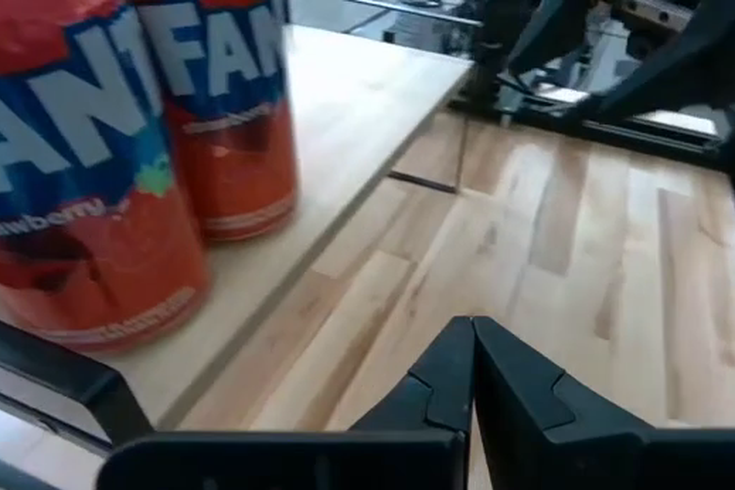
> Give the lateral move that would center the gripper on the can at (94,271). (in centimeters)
left by 10.9
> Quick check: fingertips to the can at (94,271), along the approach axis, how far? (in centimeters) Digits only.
2.6
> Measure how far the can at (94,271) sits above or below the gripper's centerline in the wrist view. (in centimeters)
up by 0.7
